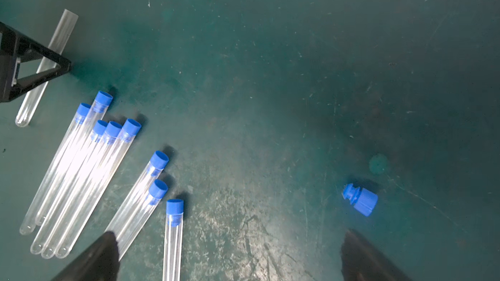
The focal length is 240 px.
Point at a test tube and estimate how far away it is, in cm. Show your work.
Location: (28, 226)
Opposite edges: (24, 234), (85, 103)
Span in the image = sqrt((85 - 24)^2 + (234 - 103)^2) = 145 px
True span: about 17.0 cm
Depth = focal length * true span / span in the image = 240 * 17.0 / 145 = 28.1 cm
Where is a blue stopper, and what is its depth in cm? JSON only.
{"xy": [362, 198], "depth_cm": 17.0}
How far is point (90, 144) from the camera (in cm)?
27.2
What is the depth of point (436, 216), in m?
0.167
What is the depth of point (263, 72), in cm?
22.1
